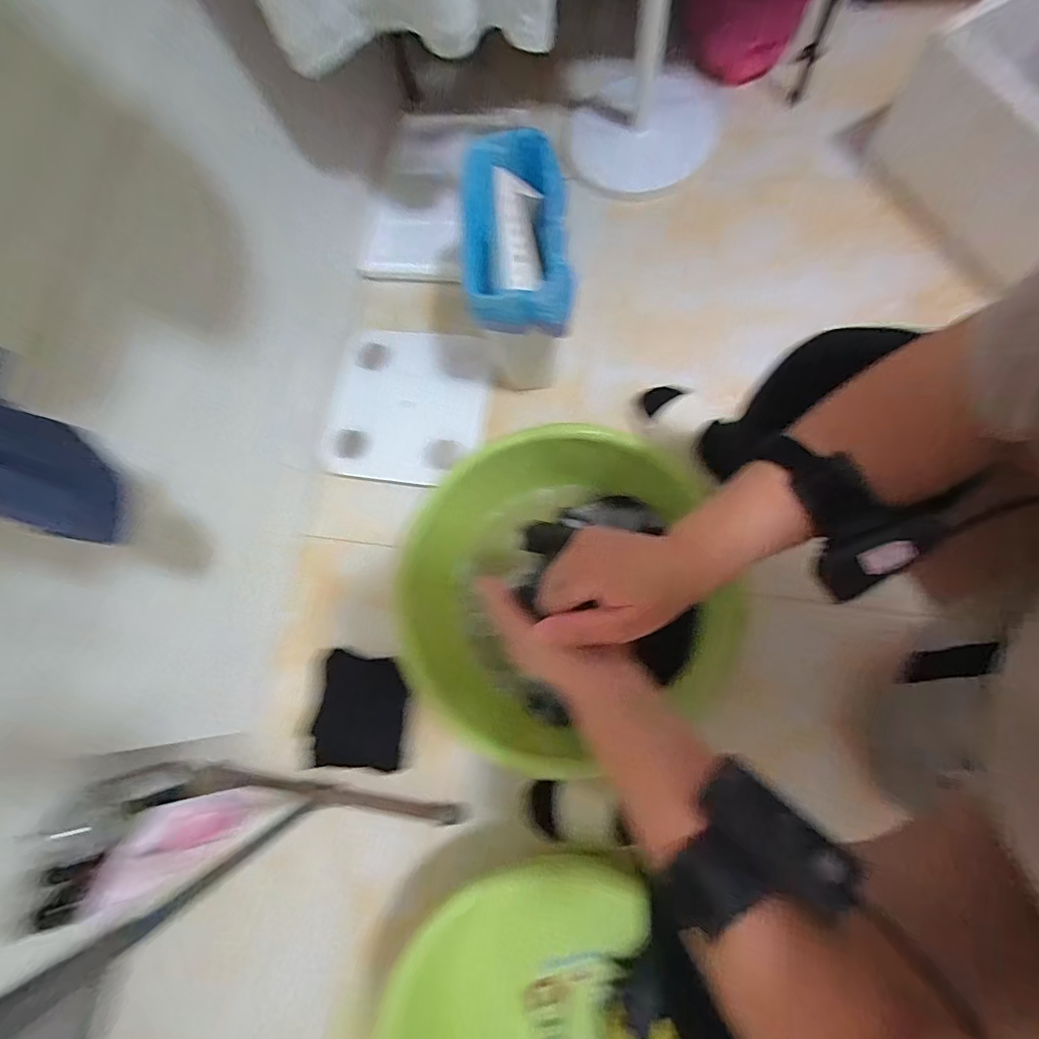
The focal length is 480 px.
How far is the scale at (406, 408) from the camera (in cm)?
87.6
